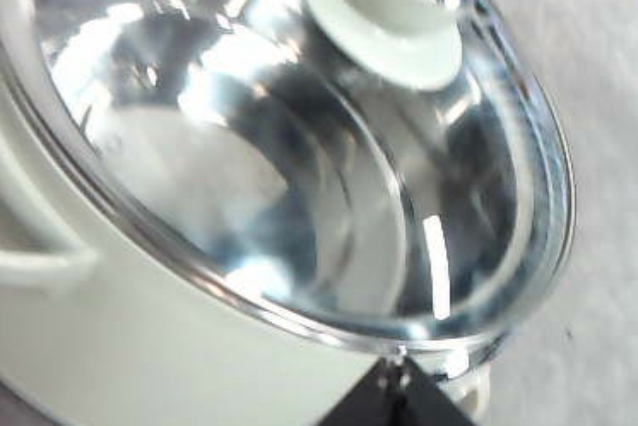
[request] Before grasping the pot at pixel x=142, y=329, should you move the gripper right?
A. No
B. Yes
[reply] A
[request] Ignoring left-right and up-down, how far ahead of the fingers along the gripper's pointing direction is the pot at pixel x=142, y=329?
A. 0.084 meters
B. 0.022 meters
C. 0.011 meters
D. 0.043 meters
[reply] A
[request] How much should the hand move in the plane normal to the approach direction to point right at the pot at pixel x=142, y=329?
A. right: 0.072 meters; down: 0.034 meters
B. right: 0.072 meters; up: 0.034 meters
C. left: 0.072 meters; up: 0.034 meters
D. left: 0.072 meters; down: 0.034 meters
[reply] D
